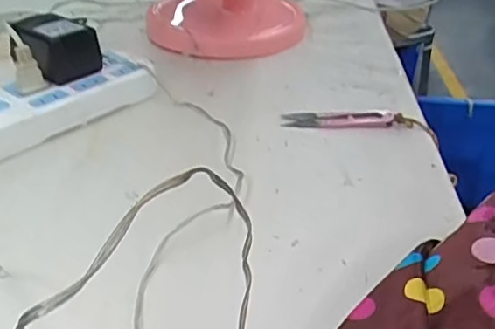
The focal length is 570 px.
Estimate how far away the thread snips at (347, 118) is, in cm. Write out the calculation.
Opposite edges: (281, 121), (396, 118)
Real span ≈ 10.6 cm
Span in the image = √((396 − 281)² + (121 − 118)²) = 115 px
Depth = focal length × real span ÷ span in the image = 570 × 10.6 ÷ 115 = 52.5 cm
